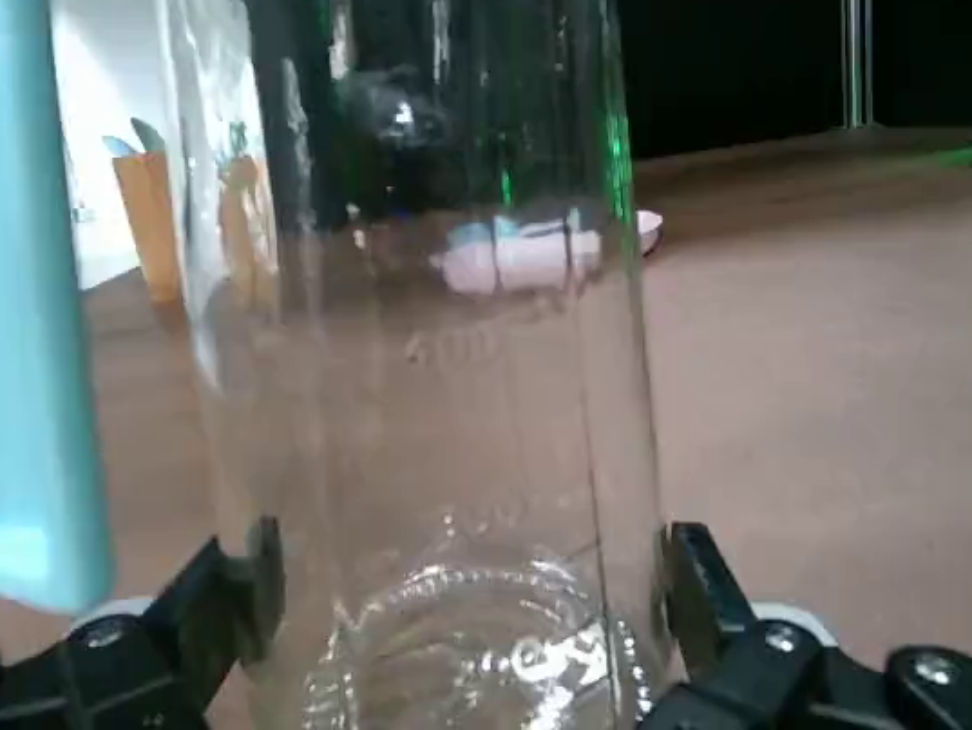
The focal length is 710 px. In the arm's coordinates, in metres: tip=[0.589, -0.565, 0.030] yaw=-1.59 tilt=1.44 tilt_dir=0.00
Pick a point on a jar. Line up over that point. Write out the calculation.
Jar: at (406, 214)
Spot straight below the gripper: (493, 646)
Gap right in the picture ~ 0.006 m (measured parallel to the ground, though from here the point appears left of the landing spot)
Gap up in the picture ~ -0.031 m (measured parallel to the ground, though from here the point appears above the landing spot)
Picture right, in the arm's axes = (cos(yaw), sin(yaw)) = (cos(-1.59), sin(-1.59)) = (-0.019, -1.000)
Picture up, in the arm's axes = (-sin(yaw), cos(yaw)) = (1.000, -0.019)
Move = gap right * picture right + gap up * picture up = 0.006 * (-0.019, -1.000) + (-0.031) * (1.000, -0.019) = (-0.031, -0.005) m
New position = tip + move = (0.589, -0.565) + (-0.031, -0.005) = (0.558, -0.570) m
Distance to move = sqrt((-0.031)**2 + (-0.005)**2) = 0.031 m
Already lined up (within 0.02 m)? 0.031 >= 0.02, so no
